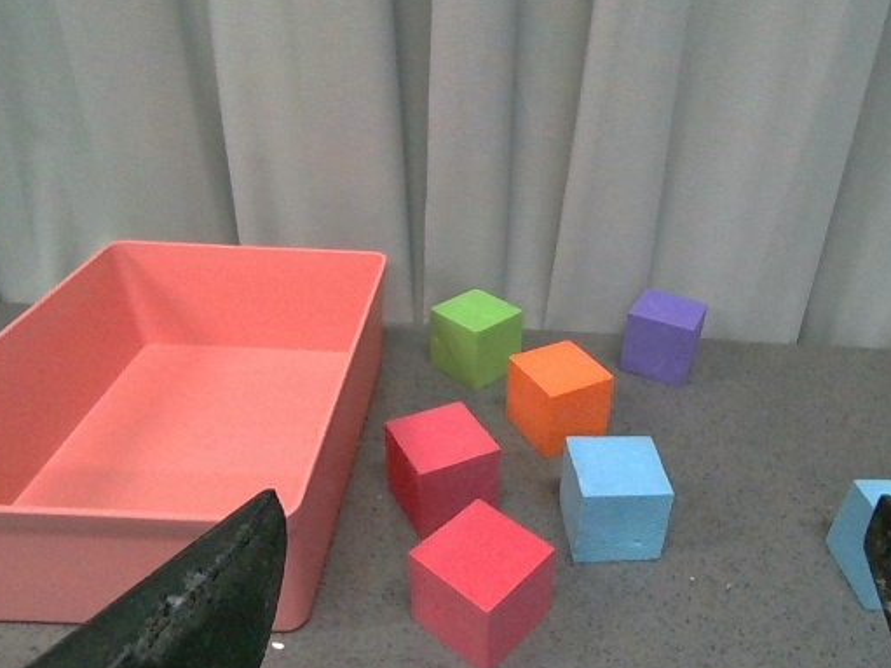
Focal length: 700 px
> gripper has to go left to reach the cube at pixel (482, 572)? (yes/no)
Yes.
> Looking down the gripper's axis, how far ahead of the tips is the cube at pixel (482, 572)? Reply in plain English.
198mm or so.
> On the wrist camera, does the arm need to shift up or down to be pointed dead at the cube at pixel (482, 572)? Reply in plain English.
It has to go down to point at the cube at pixel (482, 572).
